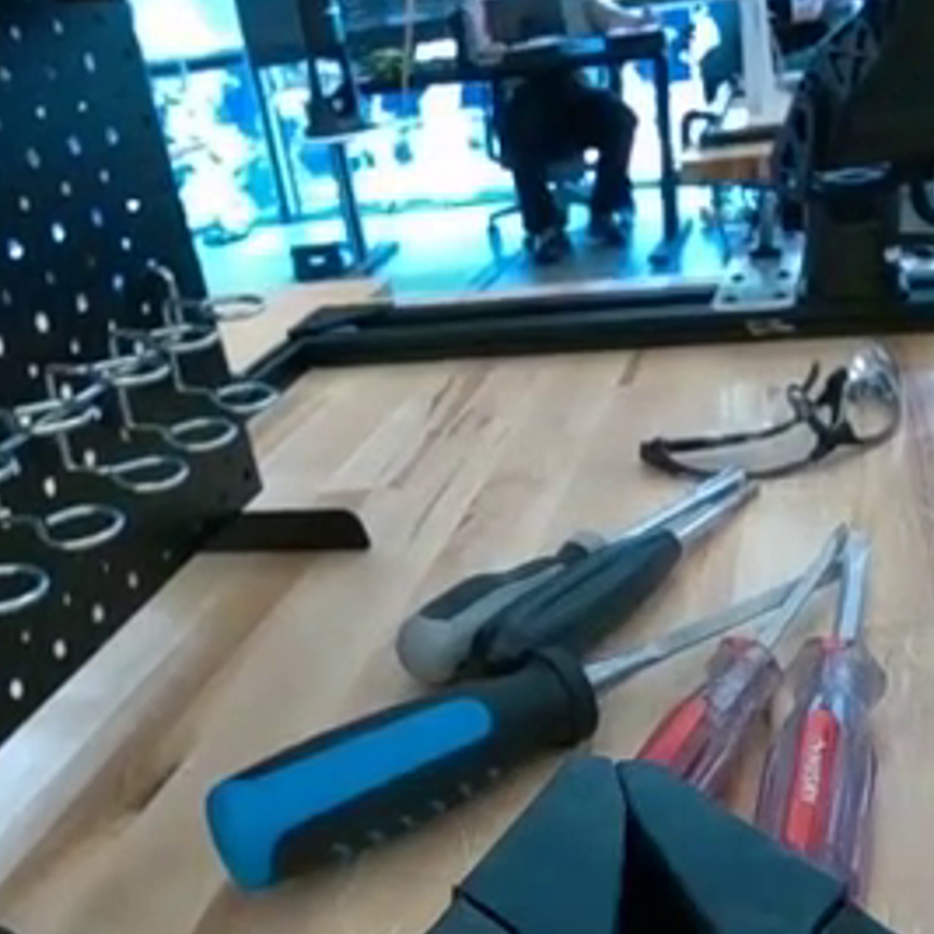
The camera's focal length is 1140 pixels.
The real-world width of the handle at pixel (386, 767) is close to 3 cm.
Measured along its longest side, the handle at pixel (386, 767) is about 13 cm.
